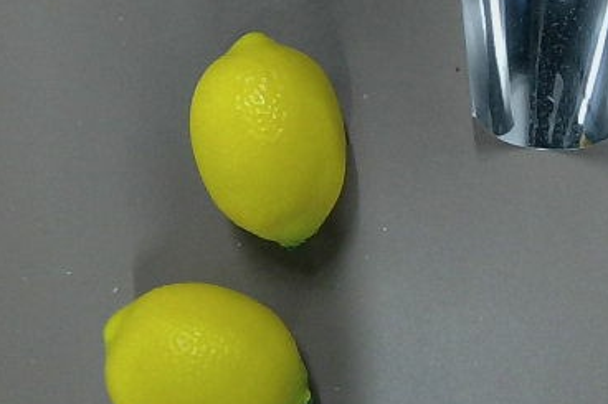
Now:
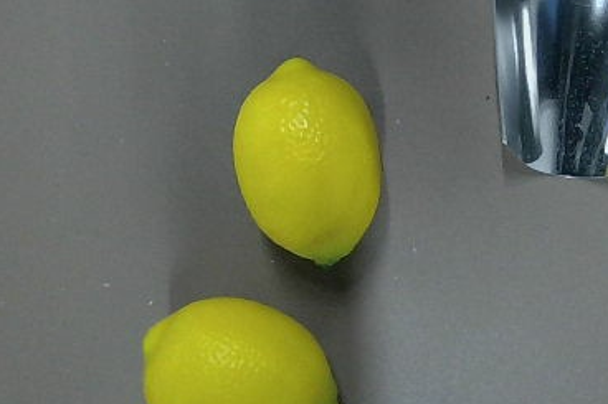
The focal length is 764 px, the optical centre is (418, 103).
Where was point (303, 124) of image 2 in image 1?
[259, 100]
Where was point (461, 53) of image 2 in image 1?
[429, 24]
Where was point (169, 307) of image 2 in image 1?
[133, 294]
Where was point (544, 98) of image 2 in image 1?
[514, 68]
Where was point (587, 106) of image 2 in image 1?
[559, 75]
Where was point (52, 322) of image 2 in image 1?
[13, 312]
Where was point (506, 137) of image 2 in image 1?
[476, 110]
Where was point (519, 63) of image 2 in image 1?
[487, 32]
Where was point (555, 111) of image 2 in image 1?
[527, 81]
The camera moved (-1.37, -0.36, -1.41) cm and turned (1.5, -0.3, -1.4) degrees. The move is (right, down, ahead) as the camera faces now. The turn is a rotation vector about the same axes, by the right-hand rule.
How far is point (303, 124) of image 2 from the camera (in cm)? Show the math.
Match in image 1: (259, 100)
Lens distortion: small
Without the rotation = (259, 100) rotated by (-1.5, 0.3, 1.4) degrees = (263, 116)
Shift in x = 263 − 303 = -40 px
Pixels from centre = 263 − 418 = -155 px
Depth = (focal length × move right − pixels from centre × move ahead) / shift = (764 × (-1.37) − (-155) × (-1.41)) / (-40) = (-1046.68 − 218.55) / (-40) = -1265.23 / (-40) = 31.6 cm
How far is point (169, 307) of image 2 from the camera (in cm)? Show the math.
Match in image 1: (133, 294)
Lens distortion: small
Without the rotation = (133, 294) rotated by (-1.5, 0.3, 1.4) degrees = (131, 308)
Shift in x = 131 − 169 = -38 px
Pixels from centre = 131 − 418 = -287 px
Depth = (focal length × move right − pixels from centre × move ahead) / shift = (764 × (-1.37) − (-287) × (-1.41)) / (-38) = (-1046.68 − 404.67) / (-38) = -1451.35 / (-38) = 38.2 cm
